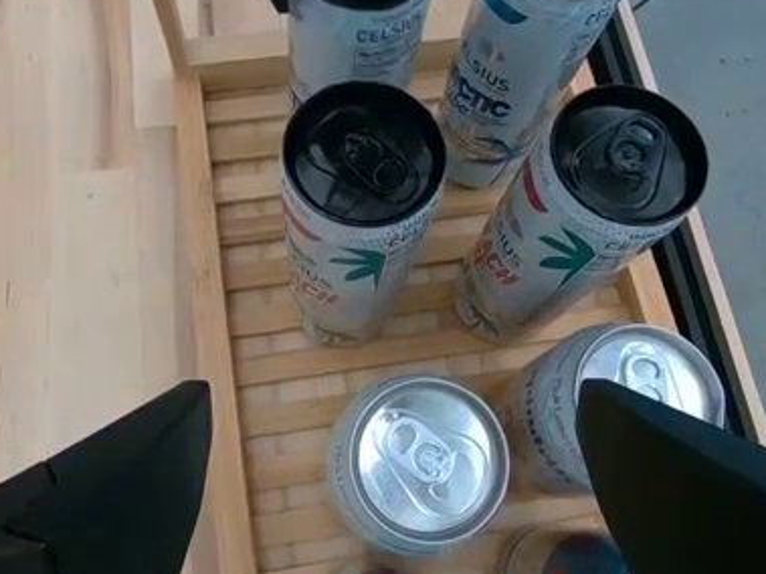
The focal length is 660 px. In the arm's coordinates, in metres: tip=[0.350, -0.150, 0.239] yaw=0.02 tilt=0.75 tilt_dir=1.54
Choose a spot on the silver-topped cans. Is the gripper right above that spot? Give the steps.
Silver-topped cans: at (419, 459)
Going straight down, the gripper lands at: (354, 483)
Offset right in the image: about 0.022 m
Offset up in the image: about 0.008 m
Image right, in the arm's axes = (cos(yaw), sin(yaw)) = (cos(0.02), sin(0.02)) = (1.000, 0.020)
Image up, in the arm's axes = (-sin(yaw), cos(yaw)) = (-0.020, 1.000)
Move = offset right * image right + offset up * image up = 0.022 * (1.000, 0.020) + 0.008 * (-0.020, 1.000) = (0.022, 0.008) m
Target = tip + move = (0.350, -0.150) + (0.022, 0.008) = (0.372, -0.142) m
Distance to move = sqrt(0.022^2 + 0.008^2) = 0.023 m
Lined up (within 0.02 m)? 0.023 >= 0.02, so no
